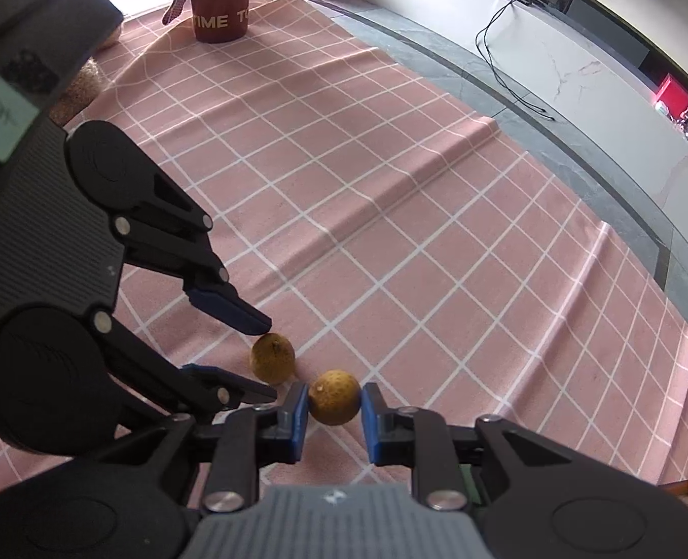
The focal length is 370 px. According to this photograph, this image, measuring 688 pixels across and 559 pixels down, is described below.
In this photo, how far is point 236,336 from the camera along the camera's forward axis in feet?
0.731

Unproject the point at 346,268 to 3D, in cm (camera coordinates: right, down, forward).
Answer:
(0.2, -0.7, 25.7)

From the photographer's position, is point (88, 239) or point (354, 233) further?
point (354, 233)

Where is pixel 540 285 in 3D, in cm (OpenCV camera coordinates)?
(15.9, 0.3, 27.9)

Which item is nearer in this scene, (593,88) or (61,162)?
(61,162)

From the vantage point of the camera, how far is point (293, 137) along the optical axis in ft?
1.029

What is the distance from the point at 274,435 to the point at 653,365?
353mm

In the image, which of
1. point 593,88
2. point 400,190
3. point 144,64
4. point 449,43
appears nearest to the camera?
point 400,190

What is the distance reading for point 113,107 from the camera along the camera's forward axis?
310mm

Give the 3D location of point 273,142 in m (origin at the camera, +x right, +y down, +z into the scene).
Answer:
(-0.060, -0.117, 0.307)

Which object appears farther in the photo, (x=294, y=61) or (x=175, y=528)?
(x=294, y=61)

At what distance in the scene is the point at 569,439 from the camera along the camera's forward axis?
0.723 feet

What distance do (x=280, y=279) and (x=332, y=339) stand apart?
0.168 ft

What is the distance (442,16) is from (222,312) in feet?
5.379

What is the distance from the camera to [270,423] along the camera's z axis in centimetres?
10.3

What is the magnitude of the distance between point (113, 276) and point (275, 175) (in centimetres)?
19.4

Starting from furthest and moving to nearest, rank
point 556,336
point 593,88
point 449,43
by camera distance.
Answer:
point 449,43 → point 593,88 → point 556,336

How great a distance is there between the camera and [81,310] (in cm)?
9.8

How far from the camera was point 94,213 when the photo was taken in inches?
4.33

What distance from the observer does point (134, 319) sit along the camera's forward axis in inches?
8.47

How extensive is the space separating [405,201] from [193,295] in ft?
0.621

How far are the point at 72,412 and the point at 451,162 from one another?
13.12 inches

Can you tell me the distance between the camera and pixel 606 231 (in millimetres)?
325
